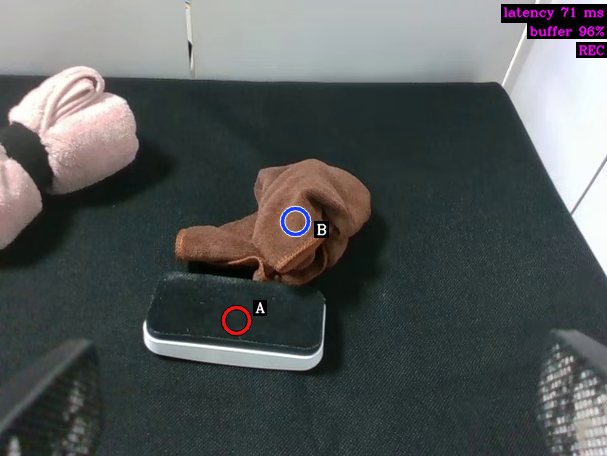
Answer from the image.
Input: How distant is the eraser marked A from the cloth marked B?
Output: 8.2 cm
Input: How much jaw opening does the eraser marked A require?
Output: 6.3 cm
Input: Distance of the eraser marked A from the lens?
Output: 40.9 cm
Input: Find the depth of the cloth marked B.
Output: 41.4 cm
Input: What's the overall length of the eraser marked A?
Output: 12.5 cm
